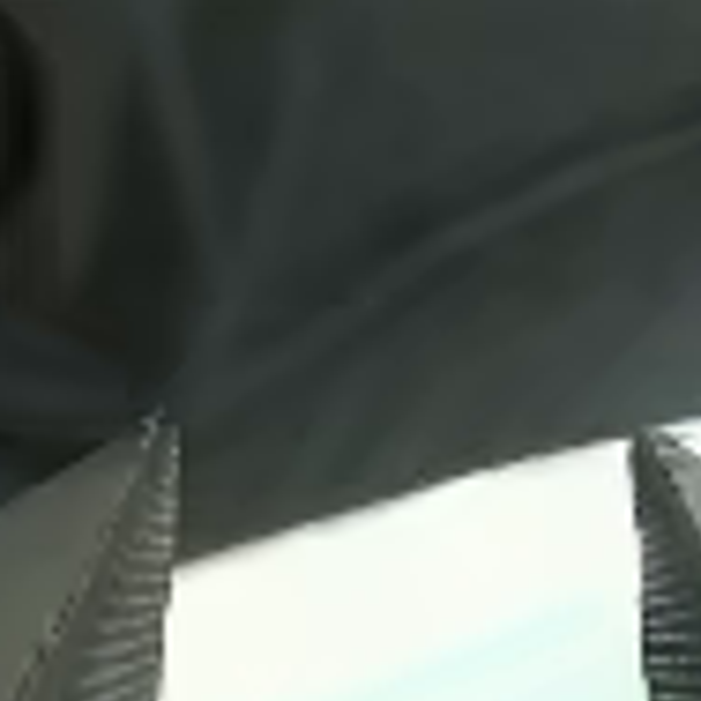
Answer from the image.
<question>Is the point at (234, 175) nearer than 0.2 m to the camera or not? Return a boolean.</question>
<answer>false</answer>
<question>What's the z-distance of the point at (33, 451) from the camera (m)?</question>
<answer>about 0.297 m</answer>
<question>How far are the point at (287, 167) and the point at (234, 175) from each other (m)?</question>
<answer>about 0.014 m</answer>
<question>Answer this for the image: the point at (11, 451) closer to the camera than the point at (592, 3)? Return a boolean.</question>
<answer>true</answer>
<question>the point at (287, 167) or the point at (473, 384) nearer to camera</question>
<answer>the point at (287, 167)</answer>
<question>How far back from the lens is the point at (302, 55) (m)?</question>
<answer>about 0.317 m</answer>
